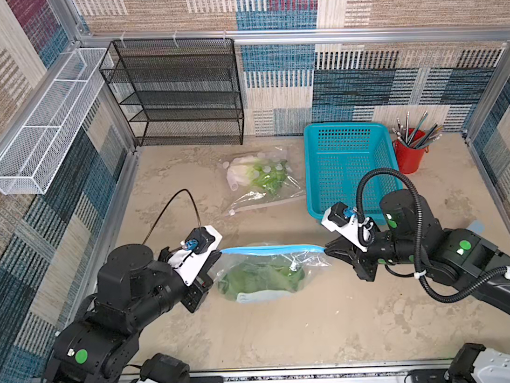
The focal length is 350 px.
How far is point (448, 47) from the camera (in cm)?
101.8
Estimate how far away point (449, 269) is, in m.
0.50
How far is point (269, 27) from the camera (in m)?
0.96
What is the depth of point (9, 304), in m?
0.72
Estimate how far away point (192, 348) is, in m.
0.81
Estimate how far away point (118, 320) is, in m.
0.46
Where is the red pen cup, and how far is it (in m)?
(410, 156), 1.094 m
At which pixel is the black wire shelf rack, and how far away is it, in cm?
(194, 83), 110.0 cm
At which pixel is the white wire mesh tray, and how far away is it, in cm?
(32, 161), 71.8 cm
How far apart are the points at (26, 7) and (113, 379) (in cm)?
79.8
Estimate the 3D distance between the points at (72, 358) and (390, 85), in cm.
103.9
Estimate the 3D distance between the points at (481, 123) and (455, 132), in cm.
8.9
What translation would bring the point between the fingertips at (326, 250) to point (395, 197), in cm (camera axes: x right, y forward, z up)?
9.6, -13.6, 11.5
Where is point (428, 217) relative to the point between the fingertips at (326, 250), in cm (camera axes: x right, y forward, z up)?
13.8, -16.4, 8.6
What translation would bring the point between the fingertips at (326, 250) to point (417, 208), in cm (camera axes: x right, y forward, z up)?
11.7, -17.9, 10.2
